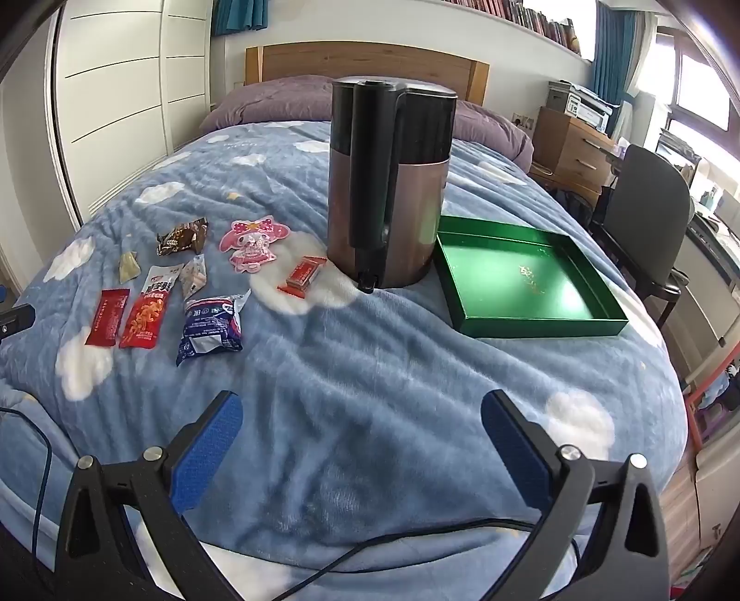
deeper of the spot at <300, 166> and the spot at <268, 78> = the spot at <268, 78>
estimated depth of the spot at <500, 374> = 25.6 cm
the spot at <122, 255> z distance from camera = 32.2 cm
